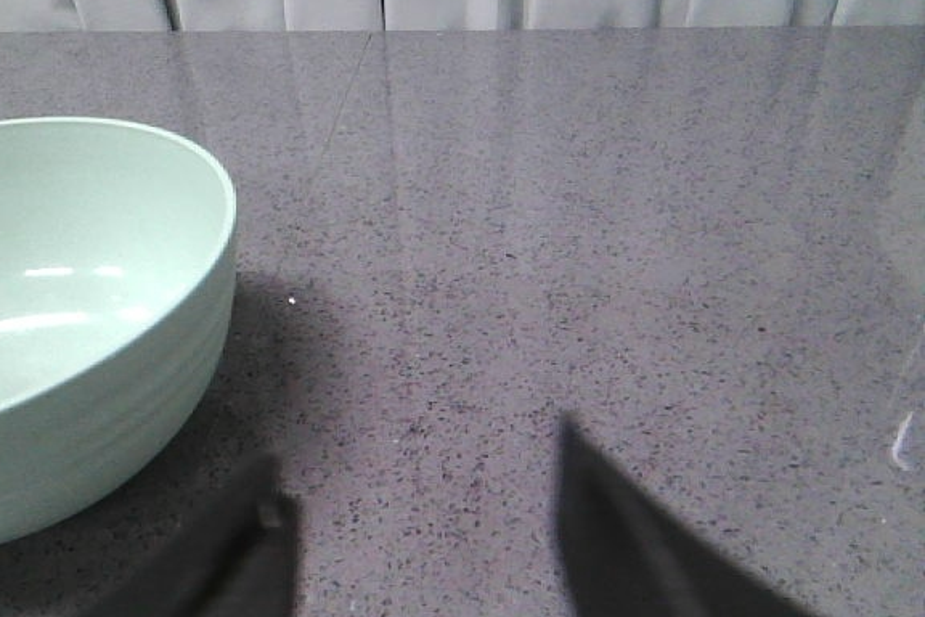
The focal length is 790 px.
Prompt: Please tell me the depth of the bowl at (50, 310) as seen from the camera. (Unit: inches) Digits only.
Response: 14.4

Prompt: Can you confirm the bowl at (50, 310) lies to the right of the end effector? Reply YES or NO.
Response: NO.

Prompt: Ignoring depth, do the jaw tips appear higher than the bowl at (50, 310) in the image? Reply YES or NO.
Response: NO.

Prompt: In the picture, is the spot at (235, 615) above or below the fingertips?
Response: Below.

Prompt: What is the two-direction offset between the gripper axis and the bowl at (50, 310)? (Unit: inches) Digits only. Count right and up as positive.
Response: [-6.6, -2.6]

